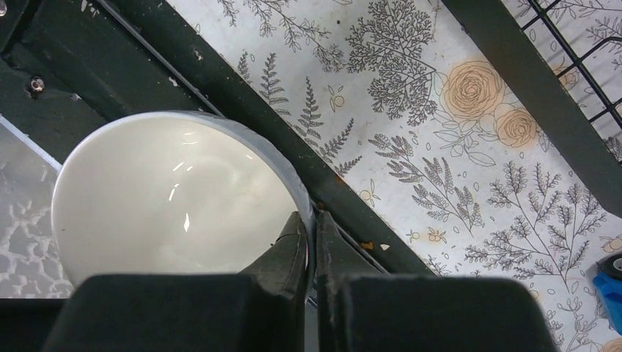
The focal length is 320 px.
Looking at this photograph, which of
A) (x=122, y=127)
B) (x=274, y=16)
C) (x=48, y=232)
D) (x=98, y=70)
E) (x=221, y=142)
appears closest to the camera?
(x=122, y=127)

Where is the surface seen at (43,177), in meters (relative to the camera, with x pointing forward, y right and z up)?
(0.263, -0.227, 0.002)

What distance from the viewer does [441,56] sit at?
0.210 meters

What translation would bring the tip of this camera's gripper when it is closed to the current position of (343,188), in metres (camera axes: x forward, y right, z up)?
(0.097, 0.024, 0.011)

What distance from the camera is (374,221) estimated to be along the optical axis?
0.253 m

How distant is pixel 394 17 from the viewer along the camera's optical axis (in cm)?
20.6

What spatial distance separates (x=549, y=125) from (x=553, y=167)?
0.189ft

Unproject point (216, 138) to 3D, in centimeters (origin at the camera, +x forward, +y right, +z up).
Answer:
(15.3, -4.7, 2.0)

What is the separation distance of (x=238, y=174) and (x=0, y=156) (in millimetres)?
243

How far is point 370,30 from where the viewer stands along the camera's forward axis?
209 millimetres

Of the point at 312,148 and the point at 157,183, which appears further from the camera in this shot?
the point at 312,148

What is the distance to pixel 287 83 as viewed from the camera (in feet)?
0.737

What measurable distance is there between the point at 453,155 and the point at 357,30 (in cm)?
11.0

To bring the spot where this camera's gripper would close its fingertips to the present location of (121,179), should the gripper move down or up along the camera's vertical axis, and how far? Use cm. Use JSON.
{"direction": "up", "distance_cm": 1.8}

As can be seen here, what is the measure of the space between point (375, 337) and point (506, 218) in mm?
250

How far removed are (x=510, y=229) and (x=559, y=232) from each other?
3.6cm

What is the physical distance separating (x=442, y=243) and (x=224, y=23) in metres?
0.229

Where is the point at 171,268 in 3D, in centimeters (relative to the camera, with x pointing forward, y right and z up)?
(17.6, -8.0, -5.0)

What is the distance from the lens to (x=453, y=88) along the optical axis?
21.5 centimetres

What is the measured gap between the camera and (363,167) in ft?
0.777

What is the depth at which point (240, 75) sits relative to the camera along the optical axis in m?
0.226

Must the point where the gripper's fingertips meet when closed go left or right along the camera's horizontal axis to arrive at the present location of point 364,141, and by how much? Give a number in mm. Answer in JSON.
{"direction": "right", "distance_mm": 38}

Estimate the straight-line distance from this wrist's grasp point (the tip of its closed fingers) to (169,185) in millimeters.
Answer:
78

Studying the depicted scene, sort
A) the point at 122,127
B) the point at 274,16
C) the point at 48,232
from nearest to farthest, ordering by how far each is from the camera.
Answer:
the point at 122,127 < the point at 274,16 < the point at 48,232

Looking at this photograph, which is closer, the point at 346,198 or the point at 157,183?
the point at 157,183

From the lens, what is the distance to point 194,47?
228 millimetres
